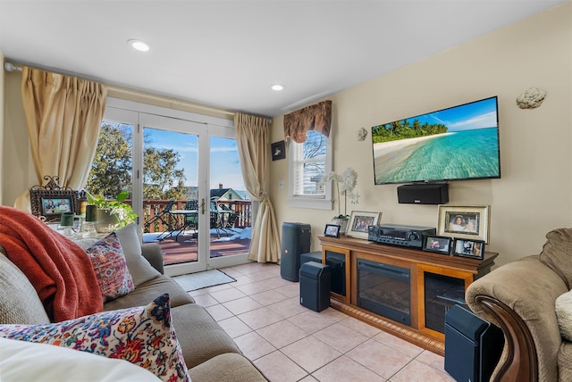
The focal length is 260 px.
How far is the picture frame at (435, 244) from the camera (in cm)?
196.2
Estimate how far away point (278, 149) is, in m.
4.230
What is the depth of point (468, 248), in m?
1.811
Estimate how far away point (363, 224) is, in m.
2.670
